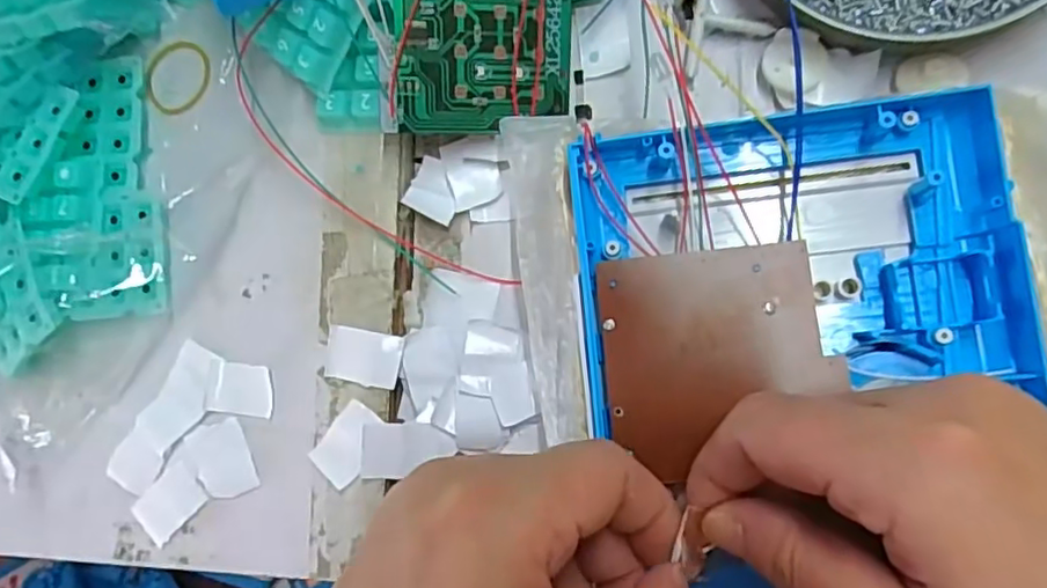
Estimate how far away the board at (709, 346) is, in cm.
22.5
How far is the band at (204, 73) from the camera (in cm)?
30.2
